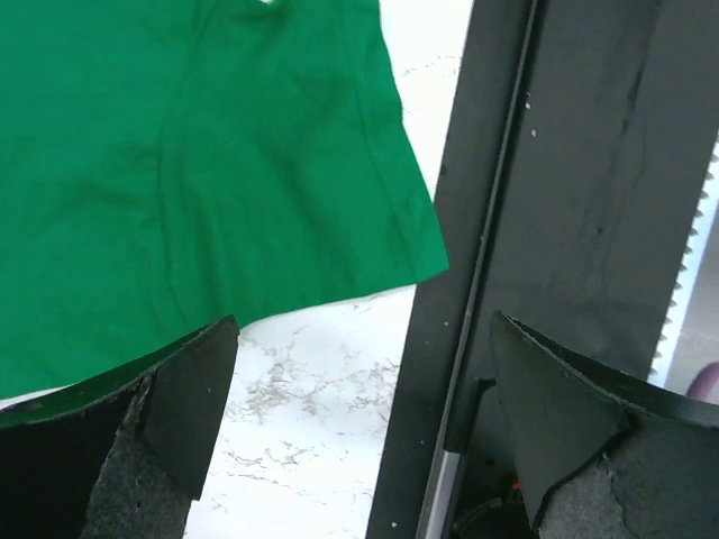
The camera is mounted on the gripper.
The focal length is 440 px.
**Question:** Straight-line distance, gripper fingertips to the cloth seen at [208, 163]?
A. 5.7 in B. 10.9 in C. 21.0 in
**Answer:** A. 5.7 in

